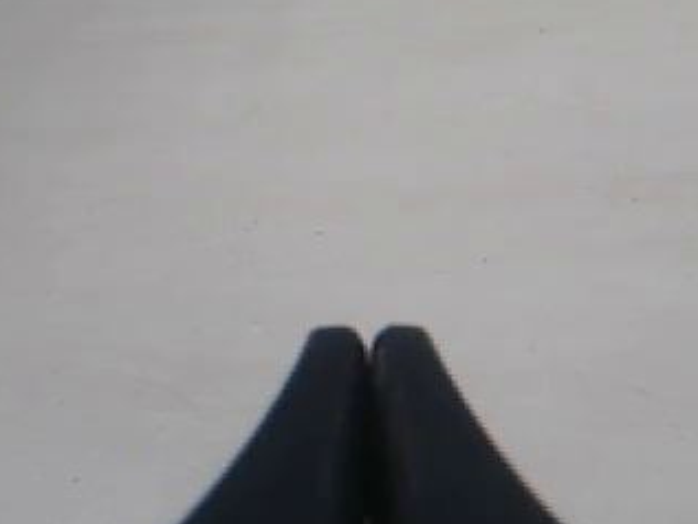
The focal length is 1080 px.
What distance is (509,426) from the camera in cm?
32.7

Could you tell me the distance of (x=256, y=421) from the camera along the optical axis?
344mm

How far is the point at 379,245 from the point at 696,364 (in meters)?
0.118

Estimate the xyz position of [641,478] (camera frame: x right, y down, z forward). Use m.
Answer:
(0.080, 0.058, 0.307)

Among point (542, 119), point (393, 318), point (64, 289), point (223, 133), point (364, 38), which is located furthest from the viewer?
point (364, 38)

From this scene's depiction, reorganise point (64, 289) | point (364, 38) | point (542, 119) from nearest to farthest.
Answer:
1. point (64, 289)
2. point (542, 119)
3. point (364, 38)

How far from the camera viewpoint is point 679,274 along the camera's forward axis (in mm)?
360

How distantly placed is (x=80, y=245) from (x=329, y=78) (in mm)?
136

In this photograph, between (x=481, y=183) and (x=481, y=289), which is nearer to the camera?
(x=481, y=289)

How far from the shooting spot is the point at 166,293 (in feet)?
1.297

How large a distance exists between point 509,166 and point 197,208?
0.406ft

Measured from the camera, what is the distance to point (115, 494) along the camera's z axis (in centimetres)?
33.5

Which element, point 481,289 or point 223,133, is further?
point 223,133

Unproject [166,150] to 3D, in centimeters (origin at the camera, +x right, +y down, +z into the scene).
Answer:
(-7.8, -4.7, 46.3)

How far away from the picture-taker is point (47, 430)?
0.357m

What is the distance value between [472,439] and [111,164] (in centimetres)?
39.0

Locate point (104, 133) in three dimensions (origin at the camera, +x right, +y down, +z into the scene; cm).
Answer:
(-10.9, -5.7, 48.1)

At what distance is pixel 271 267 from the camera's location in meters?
0.396

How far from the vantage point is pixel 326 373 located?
0.342ft

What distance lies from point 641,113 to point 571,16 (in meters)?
0.085

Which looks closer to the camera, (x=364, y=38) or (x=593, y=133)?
(x=593, y=133)

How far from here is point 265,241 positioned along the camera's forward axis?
0.408 meters

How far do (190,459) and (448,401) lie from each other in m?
0.250
